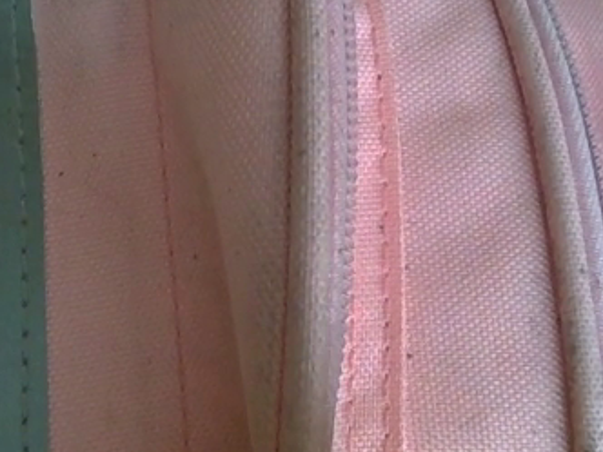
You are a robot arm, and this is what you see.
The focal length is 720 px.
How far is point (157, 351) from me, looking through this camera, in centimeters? Somewhere near 9.4 centimeters.
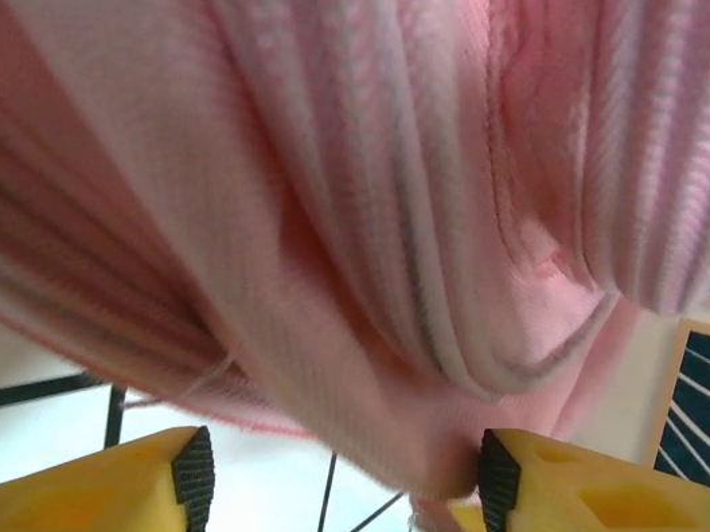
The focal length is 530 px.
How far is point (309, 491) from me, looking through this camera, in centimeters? Somewhere near 19.5 centimeters.
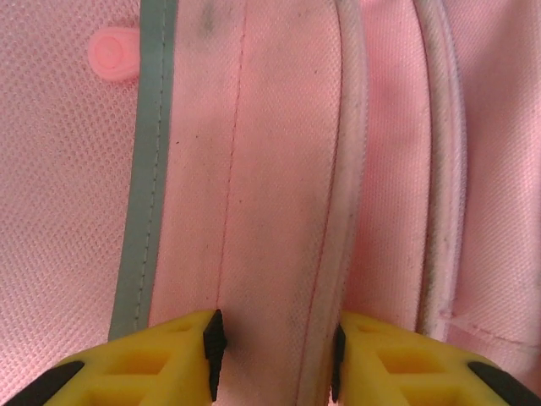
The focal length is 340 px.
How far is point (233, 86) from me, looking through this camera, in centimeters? Somewhere near 9.4 centimeters.
